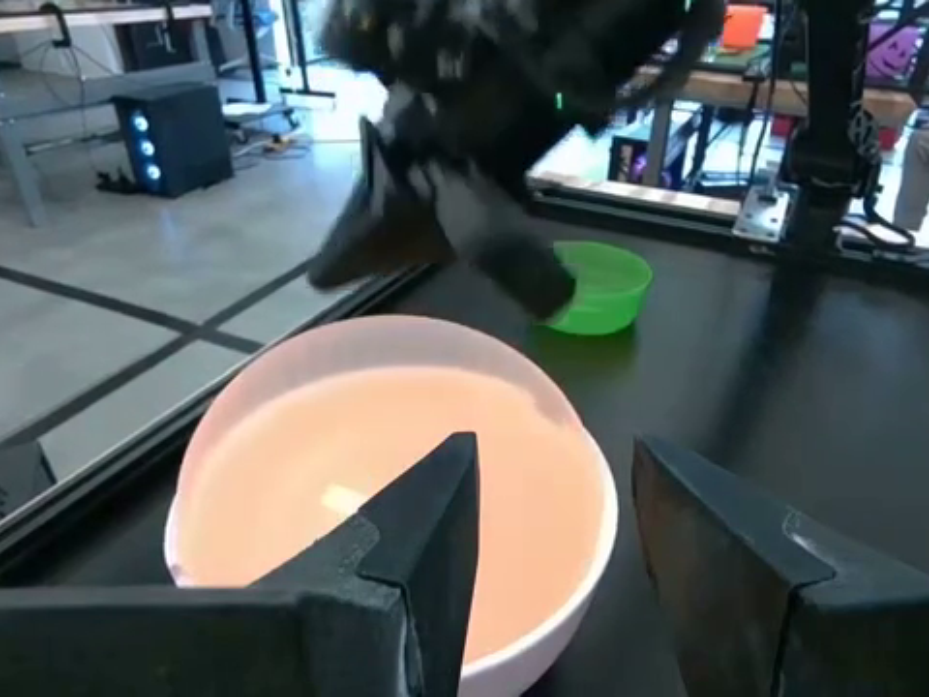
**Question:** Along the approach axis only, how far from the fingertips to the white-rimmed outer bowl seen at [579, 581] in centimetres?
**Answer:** About 10.1cm.

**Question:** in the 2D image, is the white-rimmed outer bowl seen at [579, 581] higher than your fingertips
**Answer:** No.

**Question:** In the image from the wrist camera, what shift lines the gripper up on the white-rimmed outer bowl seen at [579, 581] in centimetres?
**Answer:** Right by 2.1cm, then down by 11.0cm.

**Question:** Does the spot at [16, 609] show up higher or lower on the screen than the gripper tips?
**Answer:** Lower.

